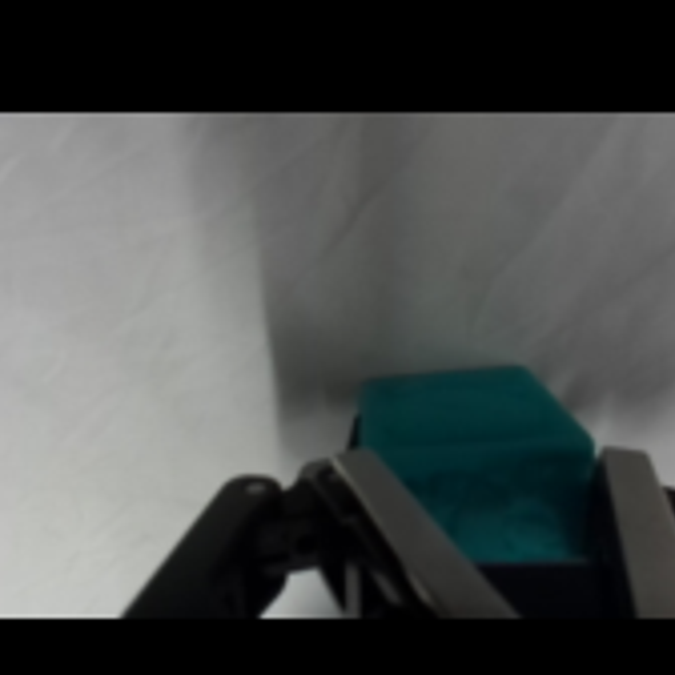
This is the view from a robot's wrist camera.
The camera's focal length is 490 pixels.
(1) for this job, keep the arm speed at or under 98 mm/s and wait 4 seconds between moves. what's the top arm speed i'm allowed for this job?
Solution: 98 mm/s
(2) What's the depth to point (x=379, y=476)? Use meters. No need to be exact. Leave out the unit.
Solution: 0.10
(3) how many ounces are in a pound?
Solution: 16 ounces
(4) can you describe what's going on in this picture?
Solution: a black and grey gripper reaches in from the bottom, with a teal block between its fingers. behind it is a pale, slightly wrinkled surface with soft shadows across it. there are black bands along the top and bottom of the picture.
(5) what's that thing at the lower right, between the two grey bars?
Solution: it's a teal block with smooth-looking sides.
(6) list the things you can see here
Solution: teal block, black and grey gripper, pale wrinkled surface
